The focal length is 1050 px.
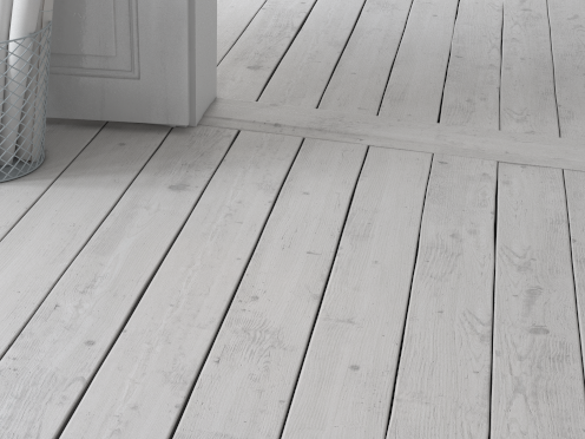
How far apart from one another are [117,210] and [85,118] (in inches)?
18.6

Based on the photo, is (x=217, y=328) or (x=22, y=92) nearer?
(x=217, y=328)

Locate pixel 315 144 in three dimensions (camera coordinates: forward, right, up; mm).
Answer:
(2779, 62, 198)

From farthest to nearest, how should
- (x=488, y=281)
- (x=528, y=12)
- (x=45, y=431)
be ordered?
(x=528, y=12), (x=488, y=281), (x=45, y=431)

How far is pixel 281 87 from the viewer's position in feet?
10.3

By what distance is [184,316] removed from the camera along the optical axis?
80.3 inches

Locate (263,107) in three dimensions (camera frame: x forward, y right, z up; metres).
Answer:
(2.98, -0.08, 0.31)

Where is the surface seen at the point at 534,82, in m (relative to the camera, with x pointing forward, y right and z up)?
(3.28, 0.77, 0.44)

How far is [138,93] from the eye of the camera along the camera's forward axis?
2752 millimetres

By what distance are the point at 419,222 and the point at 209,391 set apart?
2.57ft

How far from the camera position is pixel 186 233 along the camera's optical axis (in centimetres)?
233

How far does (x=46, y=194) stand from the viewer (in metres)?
2.46

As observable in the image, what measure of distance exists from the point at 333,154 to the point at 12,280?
940 mm

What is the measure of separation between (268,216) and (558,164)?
0.83 meters

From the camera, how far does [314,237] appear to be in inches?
92.0

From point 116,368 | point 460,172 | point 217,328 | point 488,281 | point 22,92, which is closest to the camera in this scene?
point 116,368

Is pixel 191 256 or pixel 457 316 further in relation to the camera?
pixel 191 256

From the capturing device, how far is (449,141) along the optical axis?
283cm

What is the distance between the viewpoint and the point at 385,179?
261 centimetres

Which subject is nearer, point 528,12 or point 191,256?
point 191,256

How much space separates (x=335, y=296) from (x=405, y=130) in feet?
2.90

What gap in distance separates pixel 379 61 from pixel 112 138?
1.01 metres

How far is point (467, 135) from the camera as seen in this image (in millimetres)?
2872
